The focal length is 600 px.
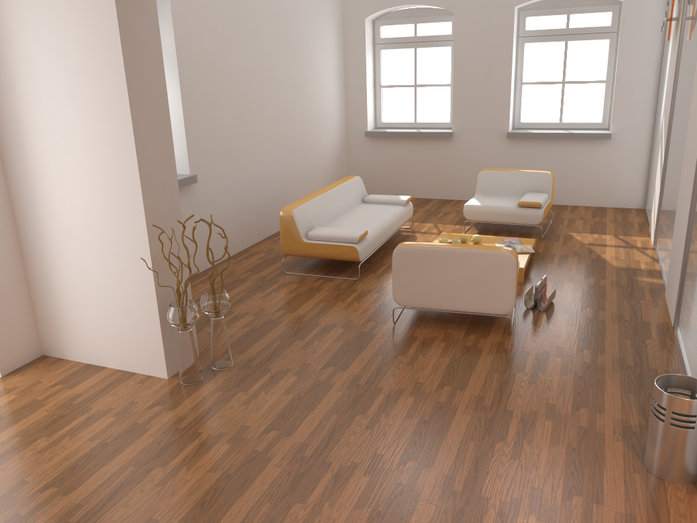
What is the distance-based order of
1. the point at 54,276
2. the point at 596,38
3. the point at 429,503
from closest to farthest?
the point at 429,503 → the point at 54,276 → the point at 596,38

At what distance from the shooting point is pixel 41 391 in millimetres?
3913

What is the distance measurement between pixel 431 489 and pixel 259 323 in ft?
7.63

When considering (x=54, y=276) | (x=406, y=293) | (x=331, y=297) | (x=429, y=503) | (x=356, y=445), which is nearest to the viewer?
(x=429, y=503)

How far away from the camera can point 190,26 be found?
5654 millimetres

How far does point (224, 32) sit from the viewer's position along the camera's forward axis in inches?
243

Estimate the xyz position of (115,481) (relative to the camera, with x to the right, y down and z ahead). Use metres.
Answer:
(-1.17, 1.10, 3.02)

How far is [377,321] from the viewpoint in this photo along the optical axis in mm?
4815

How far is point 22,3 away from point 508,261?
3.49 meters

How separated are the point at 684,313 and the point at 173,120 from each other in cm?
460

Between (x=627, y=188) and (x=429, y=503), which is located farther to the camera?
(x=627, y=188)

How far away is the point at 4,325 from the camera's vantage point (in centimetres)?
411

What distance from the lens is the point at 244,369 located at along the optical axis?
4.11 meters

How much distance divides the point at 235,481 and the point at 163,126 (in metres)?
2.16

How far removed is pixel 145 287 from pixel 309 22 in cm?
526

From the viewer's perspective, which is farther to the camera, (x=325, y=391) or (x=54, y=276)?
(x=54, y=276)

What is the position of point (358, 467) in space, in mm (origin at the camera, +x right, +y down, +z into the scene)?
(50, 1044, 3060)

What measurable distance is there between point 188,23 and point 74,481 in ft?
13.8

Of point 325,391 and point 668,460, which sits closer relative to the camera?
point 668,460

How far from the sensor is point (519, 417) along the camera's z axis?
3439mm

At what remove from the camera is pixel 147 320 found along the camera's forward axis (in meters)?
3.93

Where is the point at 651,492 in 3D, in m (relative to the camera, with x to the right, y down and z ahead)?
(1.41, 1.08, 2.81)

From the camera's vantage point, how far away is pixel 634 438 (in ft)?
10.6
